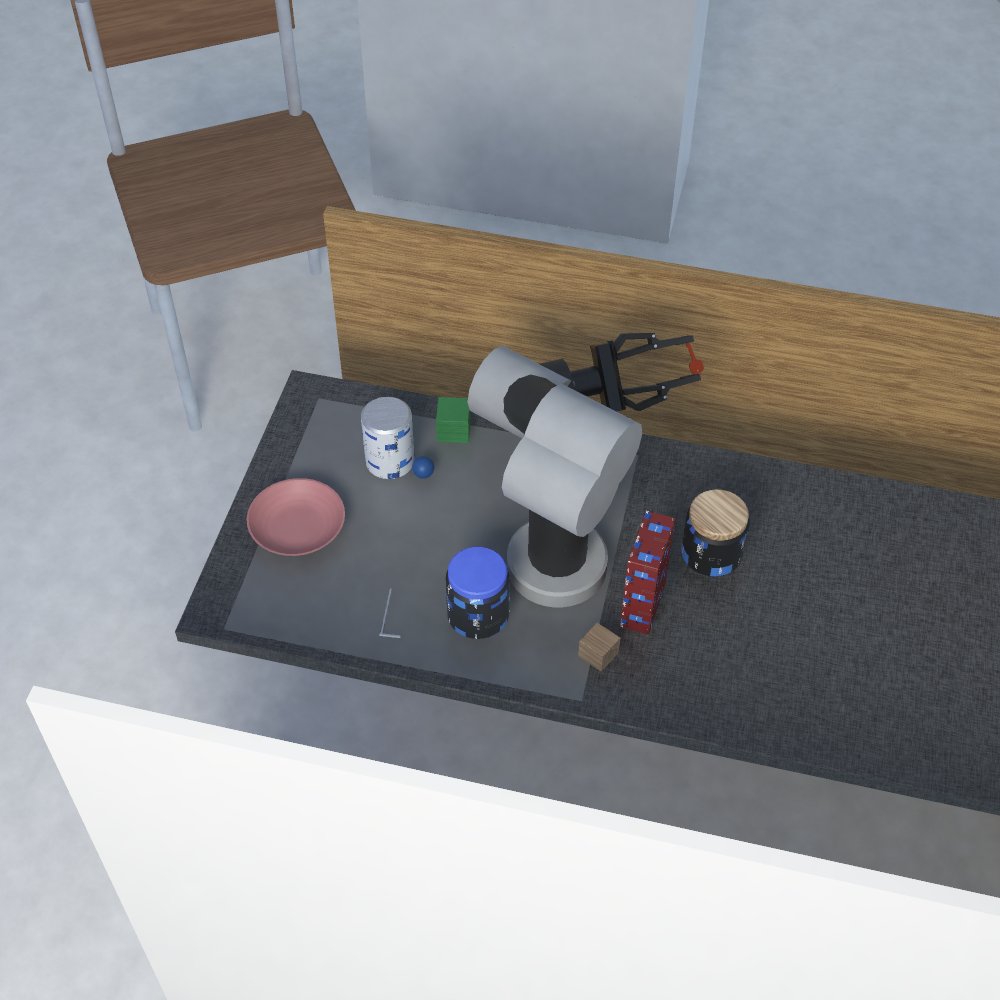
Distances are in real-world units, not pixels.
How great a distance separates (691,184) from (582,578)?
193.0 centimetres

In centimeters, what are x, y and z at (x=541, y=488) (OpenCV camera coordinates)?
(5.4, -1.5, 196.8)

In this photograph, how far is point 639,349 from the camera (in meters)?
2.223

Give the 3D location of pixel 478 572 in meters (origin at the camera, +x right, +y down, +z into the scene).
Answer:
(-0.029, 0.097, 2.029)

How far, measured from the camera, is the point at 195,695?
2.865 meters

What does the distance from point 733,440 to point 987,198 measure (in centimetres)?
151.7

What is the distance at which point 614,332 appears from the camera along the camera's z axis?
2.504 m

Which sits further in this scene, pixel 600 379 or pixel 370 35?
pixel 370 35

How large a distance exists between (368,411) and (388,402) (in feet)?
0.110

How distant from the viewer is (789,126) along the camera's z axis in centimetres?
392.6

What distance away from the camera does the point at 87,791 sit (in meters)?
1.851

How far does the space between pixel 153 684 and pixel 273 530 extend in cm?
81.2

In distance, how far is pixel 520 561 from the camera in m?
2.132

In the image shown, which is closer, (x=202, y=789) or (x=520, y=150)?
(x=202, y=789)

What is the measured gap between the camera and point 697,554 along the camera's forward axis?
83.80 inches

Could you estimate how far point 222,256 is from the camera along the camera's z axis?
2.945 m

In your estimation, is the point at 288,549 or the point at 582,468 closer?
the point at 582,468
